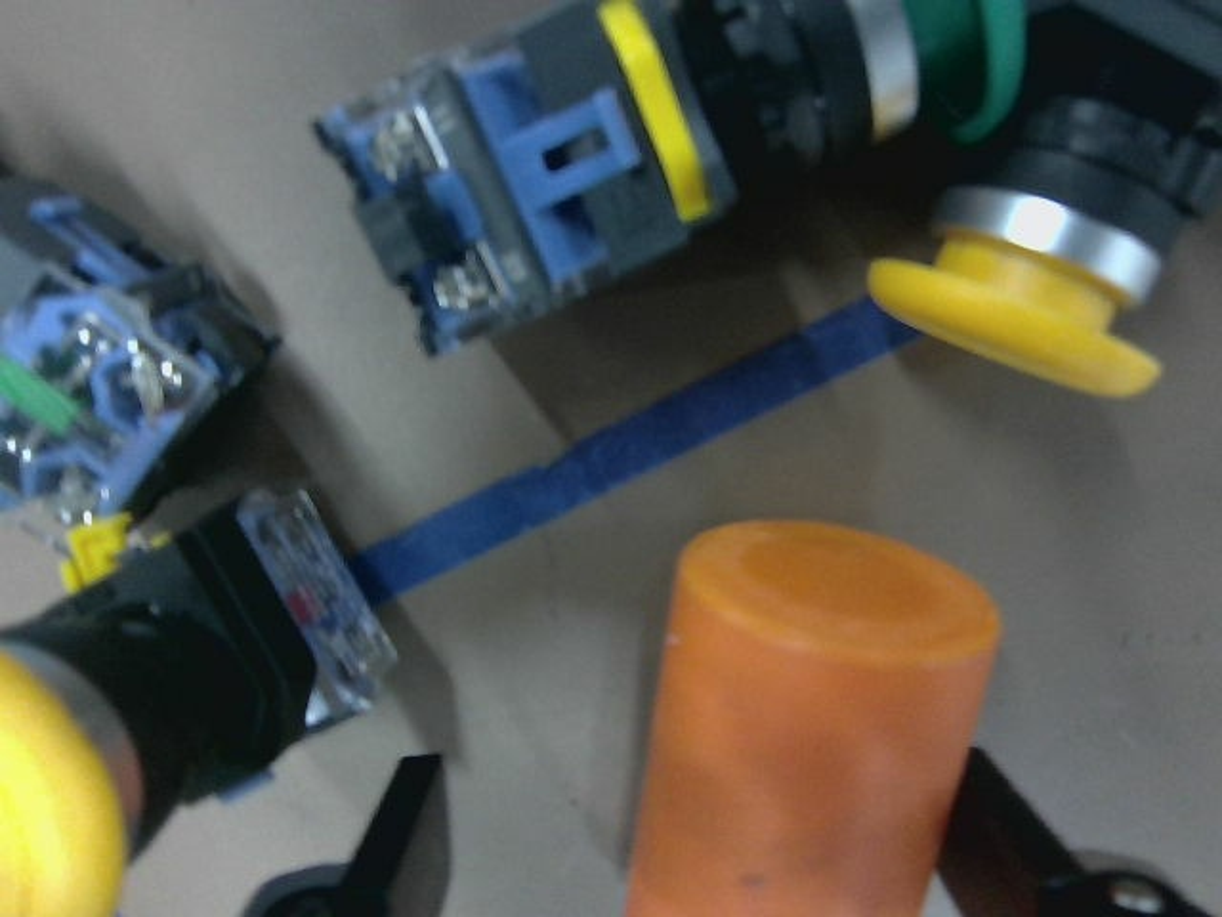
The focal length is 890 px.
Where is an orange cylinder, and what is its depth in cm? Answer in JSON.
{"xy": [829, 660], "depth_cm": 10.8}
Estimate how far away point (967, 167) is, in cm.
11.5
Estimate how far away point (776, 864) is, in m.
0.118
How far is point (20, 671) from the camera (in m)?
0.084
